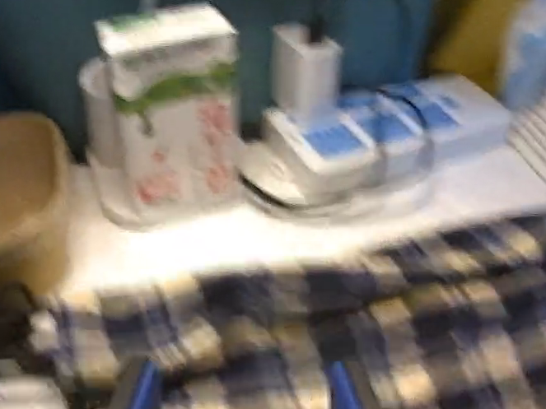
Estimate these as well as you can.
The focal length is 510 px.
[request] narrower than 4 centimeters, the milk carton? Yes or no?
[reply] No
[request] How far is the milk carton from where the picture was taken?
[reply] 23.6 centimeters
